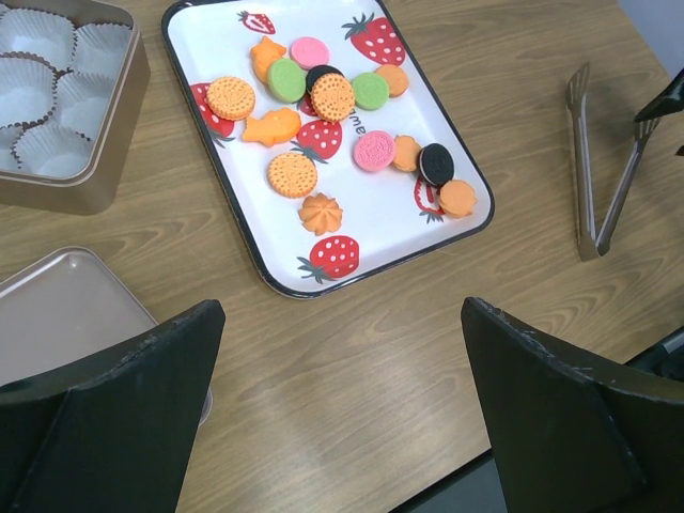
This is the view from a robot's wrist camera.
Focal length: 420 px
I need the actual distance from the spot at pixel 463,126 to the spot at pixel 453,247, not the on-screen one.
a) 27.2 cm b) 16.1 cm c) 46.1 cm d) 77.9 cm
Answer:
b)
How far apart, point to point, are the spot at pixel 613,453 and the spot at pixel 126,370?
a) 17.4 cm b) 9.2 cm c) 32.7 cm
Answer:
b)
The spot at pixel 150,162 from the spot at pixel 532,375, distance?
a) 94.2 cm b) 39.4 cm c) 60.9 cm d) 25.5 cm
Answer:
b)
The spot at pixel 664,497 — depth?
a) 6.0 cm b) 3.1 cm
Answer:
a)
How far away does the spot at pixel 453,247 sit from the point where this was shot?
a) 28.1 cm b) 69.9 cm c) 44.3 cm
Answer:
c)
